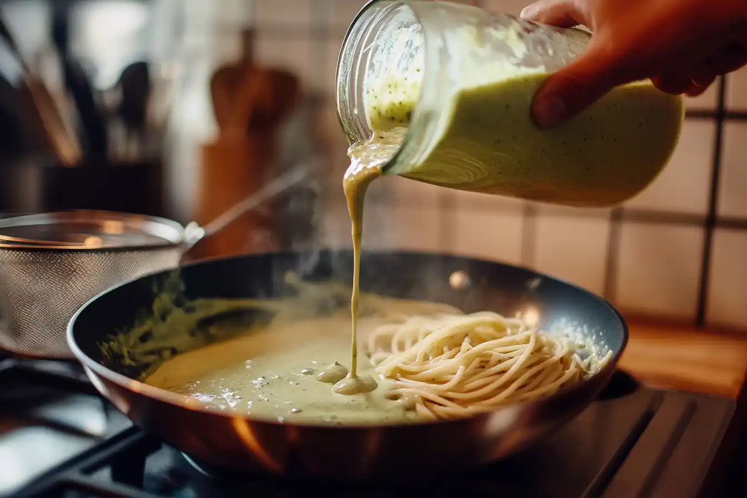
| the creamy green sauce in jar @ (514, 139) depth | 520 mm. |
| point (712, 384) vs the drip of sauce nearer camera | The drip of sauce. |
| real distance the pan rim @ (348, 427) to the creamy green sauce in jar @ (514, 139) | 161 mm. |
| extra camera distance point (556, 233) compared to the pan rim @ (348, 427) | 344 mm. |
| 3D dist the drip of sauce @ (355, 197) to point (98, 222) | 251 mm. |
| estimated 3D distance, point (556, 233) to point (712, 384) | 175 mm. |
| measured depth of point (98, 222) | 741 mm. |
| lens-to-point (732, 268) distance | 743 mm. |
